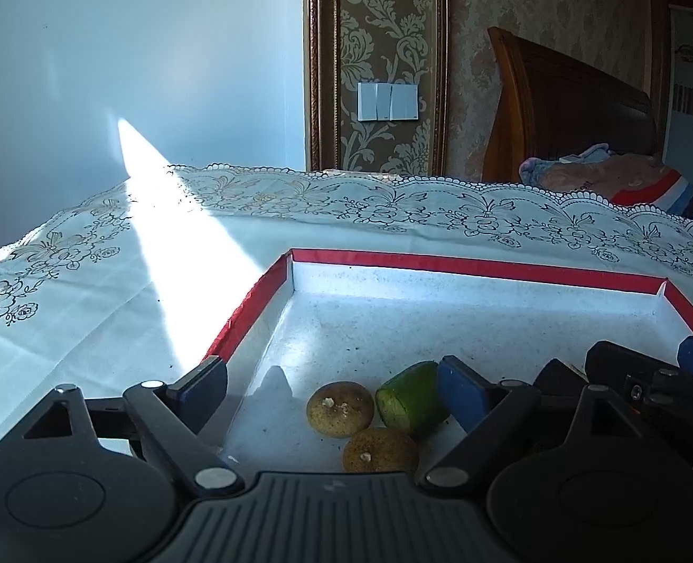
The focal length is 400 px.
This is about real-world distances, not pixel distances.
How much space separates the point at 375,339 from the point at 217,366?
13.1 centimetres

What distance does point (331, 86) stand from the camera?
0.757m

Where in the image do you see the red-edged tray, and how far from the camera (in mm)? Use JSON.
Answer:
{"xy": [469, 267], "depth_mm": 272}

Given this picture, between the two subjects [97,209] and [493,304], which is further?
[97,209]

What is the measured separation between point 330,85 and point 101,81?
1.556ft

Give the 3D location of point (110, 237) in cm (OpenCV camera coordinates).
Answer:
(-26.0, -4.6, 37.9)

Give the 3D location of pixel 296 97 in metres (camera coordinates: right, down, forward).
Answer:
(-0.101, -0.380, 0.753)

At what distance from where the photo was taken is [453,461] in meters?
0.064

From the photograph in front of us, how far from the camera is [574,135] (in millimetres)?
1212

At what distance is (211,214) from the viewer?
1.436 feet

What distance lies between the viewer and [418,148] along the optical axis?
3.141ft

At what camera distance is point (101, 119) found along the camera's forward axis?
2.035 feet

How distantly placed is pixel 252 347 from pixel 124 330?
10.1 cm

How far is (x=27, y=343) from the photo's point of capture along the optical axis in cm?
21.8

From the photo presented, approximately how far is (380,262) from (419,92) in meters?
0.773

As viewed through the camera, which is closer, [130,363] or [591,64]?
[130,363]

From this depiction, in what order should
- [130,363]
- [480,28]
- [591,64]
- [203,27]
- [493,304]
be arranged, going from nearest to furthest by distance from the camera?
1. [130,363]
2. [493,304]
3. [203,27]
4. [480,28]
5. [591,64]

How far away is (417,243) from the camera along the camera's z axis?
37.4cm
